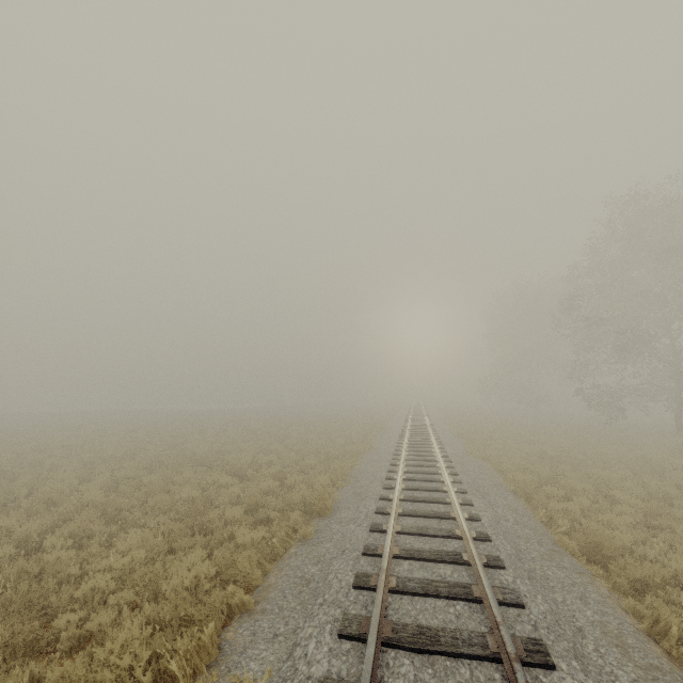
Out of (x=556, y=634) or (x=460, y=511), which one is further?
(x=460, y=511)

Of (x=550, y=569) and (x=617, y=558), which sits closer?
(x=550, y=569)

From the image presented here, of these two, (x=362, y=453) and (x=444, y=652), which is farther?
(x=362, y=453)

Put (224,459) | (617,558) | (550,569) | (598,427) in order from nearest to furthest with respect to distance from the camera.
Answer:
1. (550,569)
2. (617,558)
3. (224,459)
4. (598,427)

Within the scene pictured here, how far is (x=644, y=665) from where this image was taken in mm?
4070

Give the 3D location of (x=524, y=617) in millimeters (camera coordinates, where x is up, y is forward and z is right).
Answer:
(-3780, 4680, 2508)

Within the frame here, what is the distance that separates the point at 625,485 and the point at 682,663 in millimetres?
9090

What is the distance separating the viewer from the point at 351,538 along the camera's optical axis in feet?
23.9

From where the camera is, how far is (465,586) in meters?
5.32

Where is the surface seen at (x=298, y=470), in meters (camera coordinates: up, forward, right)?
(-5.60, 14.88, -1.88)

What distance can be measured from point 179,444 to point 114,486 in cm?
767

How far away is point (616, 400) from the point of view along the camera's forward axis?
27797mm

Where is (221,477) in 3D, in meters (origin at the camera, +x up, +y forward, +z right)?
(-4.86, 12.20, -4.29)

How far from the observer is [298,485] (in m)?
11.8

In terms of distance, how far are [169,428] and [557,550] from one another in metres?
28.2

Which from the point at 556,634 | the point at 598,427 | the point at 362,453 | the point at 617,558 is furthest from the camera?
the point at 598,427

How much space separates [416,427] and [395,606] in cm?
2218

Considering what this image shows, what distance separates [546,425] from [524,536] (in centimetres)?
2567

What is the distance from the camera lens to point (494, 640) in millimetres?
4164

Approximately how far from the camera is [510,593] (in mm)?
5121

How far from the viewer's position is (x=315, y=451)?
57.7ft
